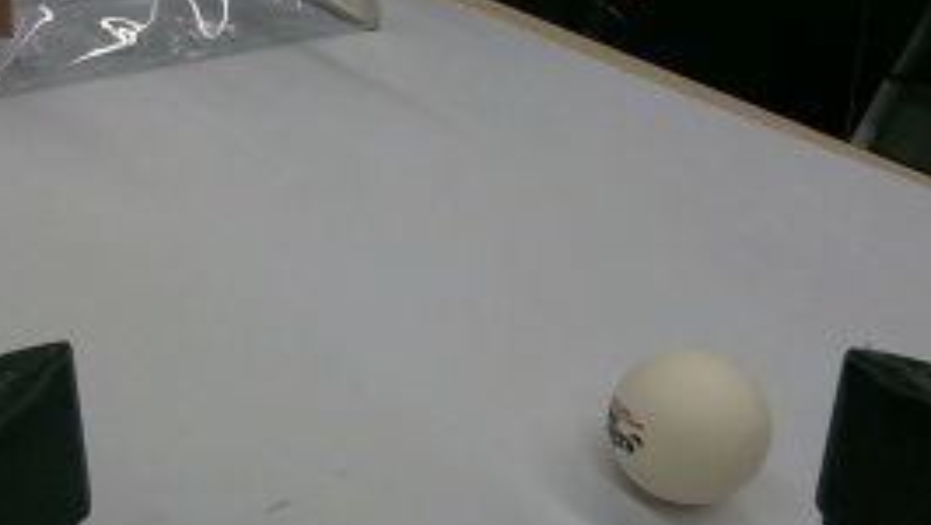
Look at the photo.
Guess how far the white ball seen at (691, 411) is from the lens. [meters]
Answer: roughly 0.183 m
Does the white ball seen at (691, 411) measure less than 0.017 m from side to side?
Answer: nope
